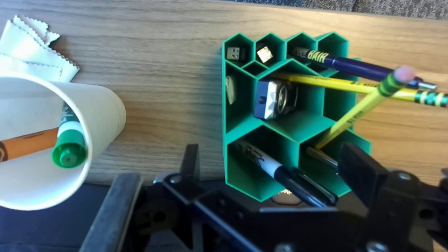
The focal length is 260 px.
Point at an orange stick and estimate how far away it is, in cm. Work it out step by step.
Pixel: (32, 143)
Endpoints: (26, 135), (31, 153)
Span in the image = sqrt((31 - 26)^2 + (153 - 135)^2) = 19 px
True span ≈ 1.4 cm
Distance from the camera = focal length * true span / span in the image = 260 * 1.4 / 19 = 19.2 cm
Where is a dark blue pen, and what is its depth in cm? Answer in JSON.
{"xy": [364, 68], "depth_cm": 16.9}
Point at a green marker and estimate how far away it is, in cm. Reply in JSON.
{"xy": [71, 140], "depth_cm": 15.7}
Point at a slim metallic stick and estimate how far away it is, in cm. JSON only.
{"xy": [321, 156], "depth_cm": 21.3}
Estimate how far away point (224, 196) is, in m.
0.095
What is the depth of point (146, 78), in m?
0.260
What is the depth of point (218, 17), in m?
0.249
